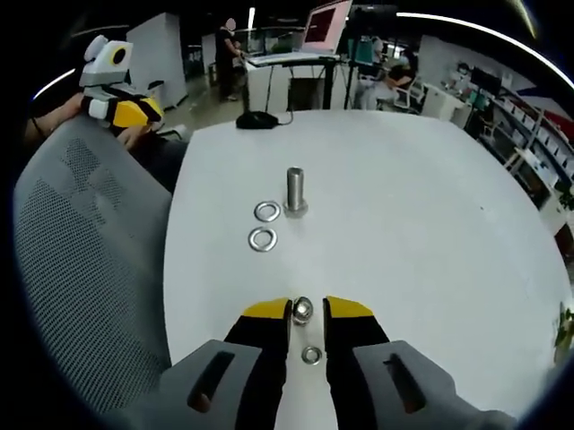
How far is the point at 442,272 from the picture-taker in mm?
197

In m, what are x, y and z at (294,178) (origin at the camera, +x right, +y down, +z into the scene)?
(-0.006, -0.040, 0.211)

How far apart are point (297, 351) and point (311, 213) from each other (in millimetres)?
175

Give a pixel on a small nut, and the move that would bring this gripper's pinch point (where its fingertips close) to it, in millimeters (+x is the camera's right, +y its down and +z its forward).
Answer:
(312, 356), offset (1, 81, 17)

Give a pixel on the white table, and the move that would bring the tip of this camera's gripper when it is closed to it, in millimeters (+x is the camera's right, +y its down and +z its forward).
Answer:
[422,224], offset (179, -39, 123)

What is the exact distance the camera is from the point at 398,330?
15.7cm

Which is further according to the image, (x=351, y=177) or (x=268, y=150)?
(x=268, y=150)

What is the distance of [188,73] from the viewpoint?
10.290 feet

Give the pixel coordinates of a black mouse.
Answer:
(256, 119)

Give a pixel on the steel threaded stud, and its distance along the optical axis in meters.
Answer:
[294,191], 0.225 meters

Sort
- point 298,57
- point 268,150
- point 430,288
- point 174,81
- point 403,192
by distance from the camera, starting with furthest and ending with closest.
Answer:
1. point 174,81
2. point 298,57
3. point 268,150
4. point 403,192
5. point 430,288

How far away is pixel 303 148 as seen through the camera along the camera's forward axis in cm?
37.1

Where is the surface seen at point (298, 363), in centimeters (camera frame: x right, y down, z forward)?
(-0.2, 14.2, 13.9)

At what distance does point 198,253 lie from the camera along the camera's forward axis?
0.696 feet

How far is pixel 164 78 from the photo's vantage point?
7.194ft

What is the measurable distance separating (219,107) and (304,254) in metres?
3.392

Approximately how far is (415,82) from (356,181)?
12.114ft

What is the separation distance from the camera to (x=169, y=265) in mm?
197

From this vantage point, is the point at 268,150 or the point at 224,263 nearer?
the point at 224,263

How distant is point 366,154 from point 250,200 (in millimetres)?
254

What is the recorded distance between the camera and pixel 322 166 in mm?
331
